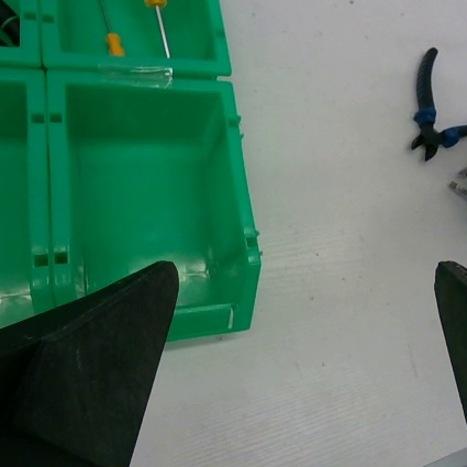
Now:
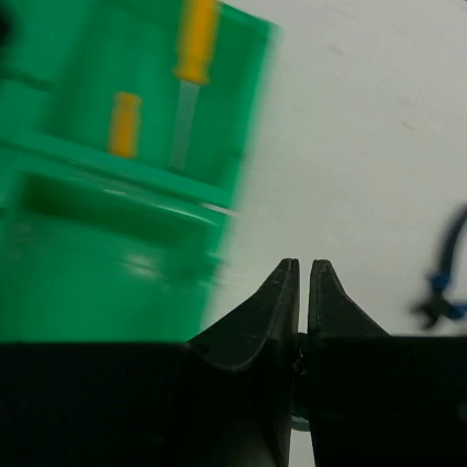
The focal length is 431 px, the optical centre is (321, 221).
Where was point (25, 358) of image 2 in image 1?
on the gripper
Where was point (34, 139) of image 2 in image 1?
[63, 57]
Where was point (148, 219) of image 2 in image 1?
[170, 109]
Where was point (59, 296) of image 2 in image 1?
[125, 203]
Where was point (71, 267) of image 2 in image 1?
[125, 179]
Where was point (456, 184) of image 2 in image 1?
[412, 36]
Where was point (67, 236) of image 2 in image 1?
[112, 157]
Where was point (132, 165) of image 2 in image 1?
[143, 59]
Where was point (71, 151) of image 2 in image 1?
[94, 59]
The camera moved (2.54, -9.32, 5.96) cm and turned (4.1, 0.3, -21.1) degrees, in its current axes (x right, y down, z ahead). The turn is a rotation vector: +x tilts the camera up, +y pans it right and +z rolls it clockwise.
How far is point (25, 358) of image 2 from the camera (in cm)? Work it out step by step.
In image 1: it moves with the camera, so can't triangulate
Estimated depth ≈ 3.3 cm
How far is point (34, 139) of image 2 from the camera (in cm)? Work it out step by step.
In image 1: (63, 57)
Lens distortion: small
Without the rotation = (63, 57) rotated by (-4.1, -0.3, 21.1) degrees = (137, 11)
Parallax in y = 11 - 139 = -128 px
Pixels from centre = 11 - 221 = -210 px
Depth = (focal length * move down - pixels from centre * move ahead) / parallax = (431 * (-9.32) - (-210) * 5.96) / (-128) = (-4016.92 - (-1251.6)) / (-128) = -2765.32 / (-128) = 21.6 cm
